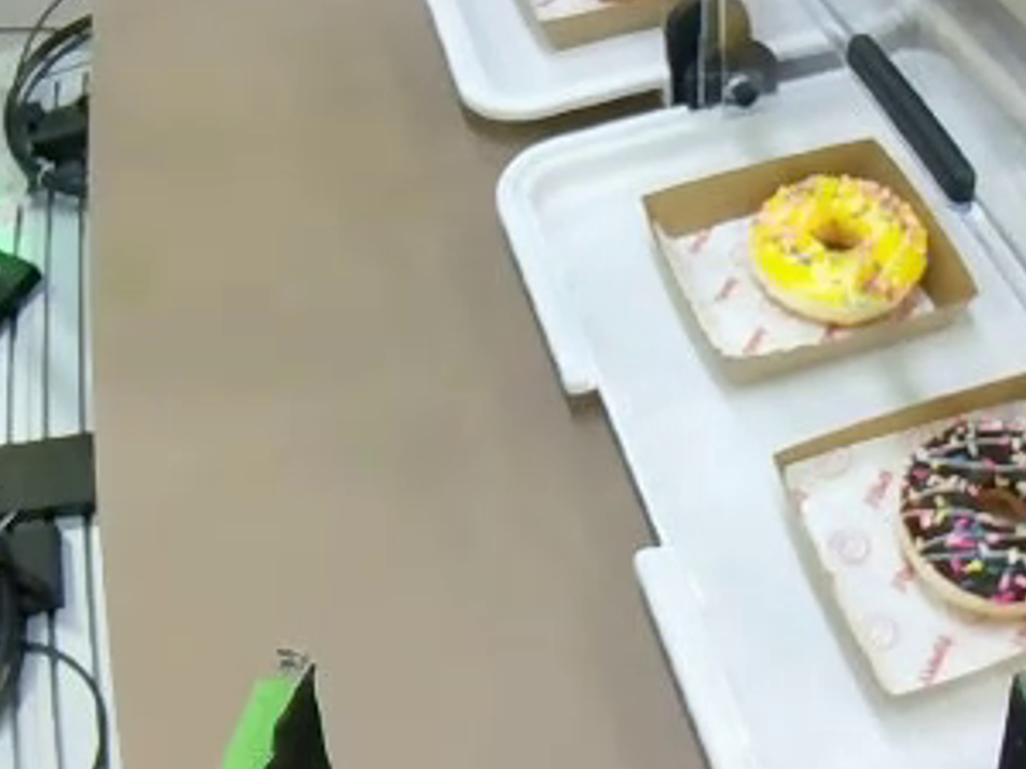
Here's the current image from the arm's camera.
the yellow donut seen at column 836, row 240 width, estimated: 9.0 centimeters.
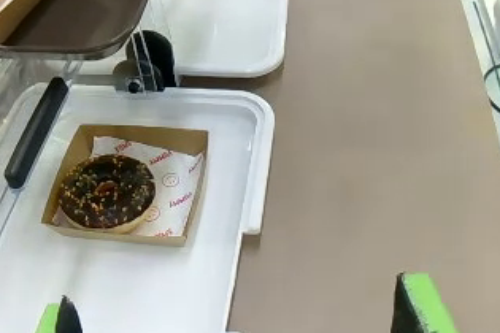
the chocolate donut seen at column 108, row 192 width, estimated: 9.0 centimeters.
